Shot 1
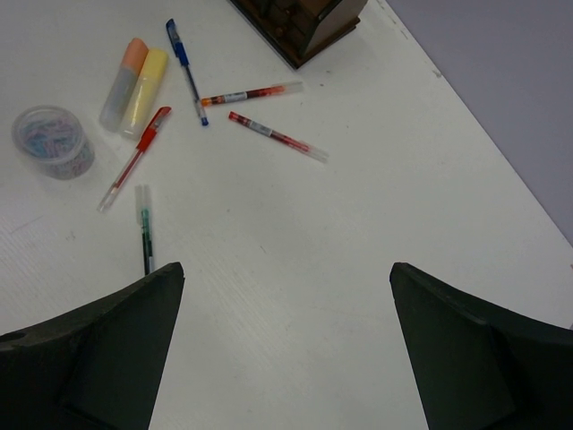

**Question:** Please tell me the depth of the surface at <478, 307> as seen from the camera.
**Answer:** 9.3 cm

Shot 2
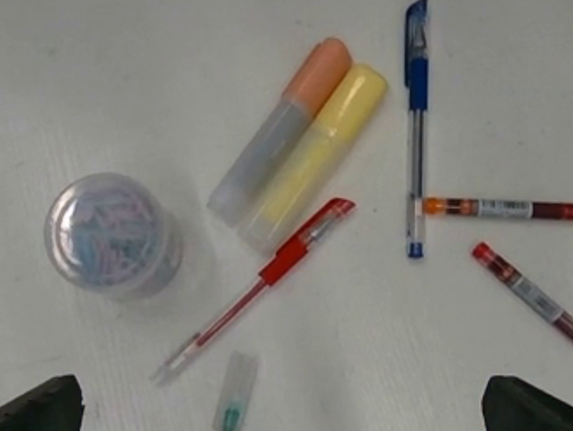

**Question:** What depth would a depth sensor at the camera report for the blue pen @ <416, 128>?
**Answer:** 39.1 cm

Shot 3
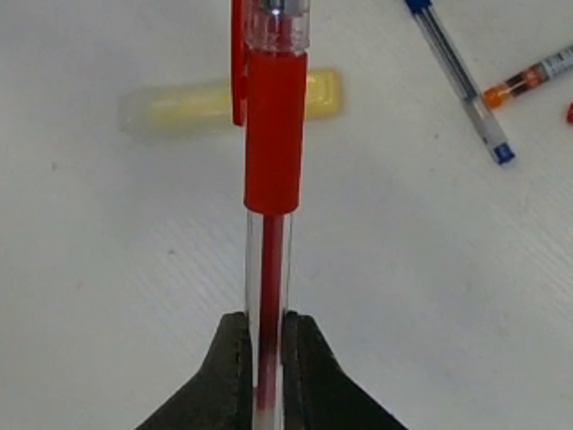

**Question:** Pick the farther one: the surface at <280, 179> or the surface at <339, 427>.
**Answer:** The surface at <280, 179>

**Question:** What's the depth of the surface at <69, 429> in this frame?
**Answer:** 37.6 cm

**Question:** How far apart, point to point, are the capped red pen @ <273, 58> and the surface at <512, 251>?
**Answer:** 23.7 cm

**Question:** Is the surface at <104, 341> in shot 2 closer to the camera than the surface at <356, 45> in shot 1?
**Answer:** Yes

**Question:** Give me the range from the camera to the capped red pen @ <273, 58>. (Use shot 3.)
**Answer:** 11.9 cm

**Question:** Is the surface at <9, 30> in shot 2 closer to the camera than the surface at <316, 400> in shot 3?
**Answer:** No

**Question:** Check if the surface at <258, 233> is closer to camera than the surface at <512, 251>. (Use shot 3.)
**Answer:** Yes

